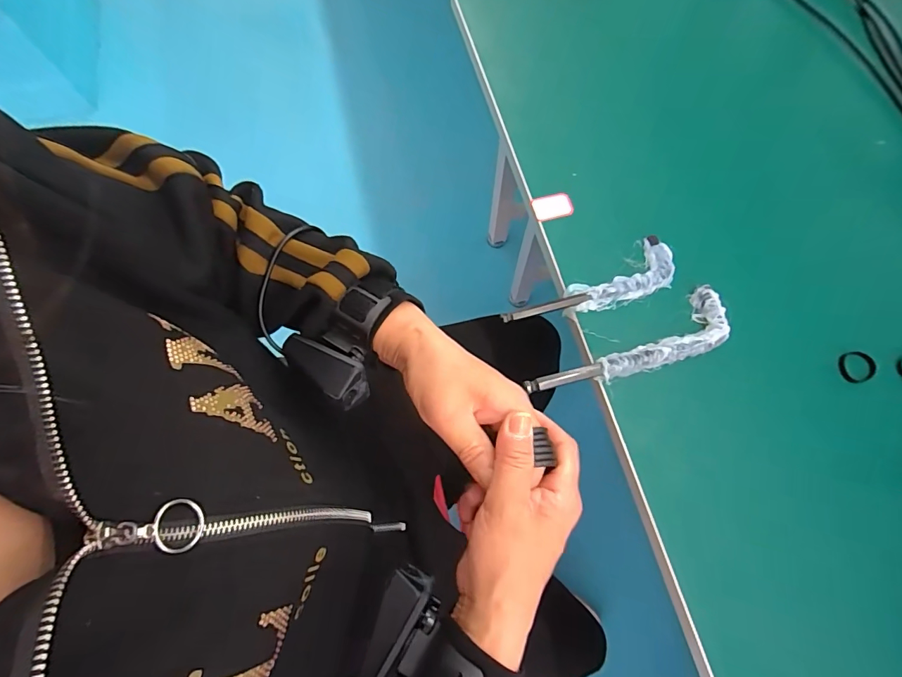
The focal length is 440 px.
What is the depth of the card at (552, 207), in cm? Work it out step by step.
Edge pixels: (533, 211), (572, 202)
Real size ≈ 3.7 cm
Size in pixels = √((572 − 533)² + (211 − 202)²) = 40 px
Distance = focal length × real size / size in pixels = 440 × 3.7 / 40 = 40.7 cm
